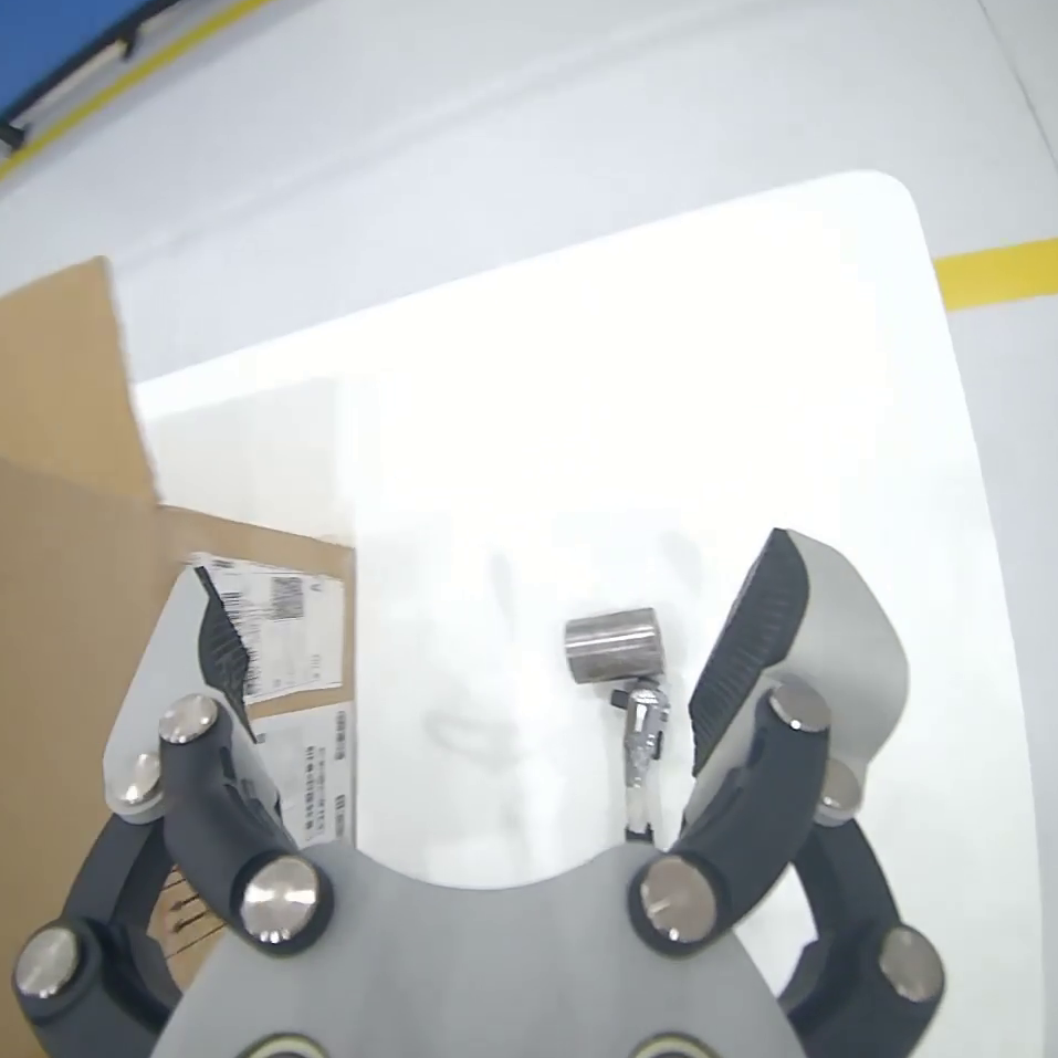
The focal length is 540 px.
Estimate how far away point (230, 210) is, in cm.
147.7
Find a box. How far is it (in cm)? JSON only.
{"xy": [22, 558], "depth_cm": 18.5}
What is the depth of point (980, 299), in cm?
78.6
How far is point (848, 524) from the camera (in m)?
0.29
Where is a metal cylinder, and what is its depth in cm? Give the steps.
Location: (607, 647)
Edges: (565, 651), (662, 641)
Size in the image = √((662 - 565)² + (651 - 641)²) = 98 px
Real size ≈ 5.4 cm
Distance from the camera = focal length · real size / size in the image = 540 · 5.4 / 98 = 29.8 cm
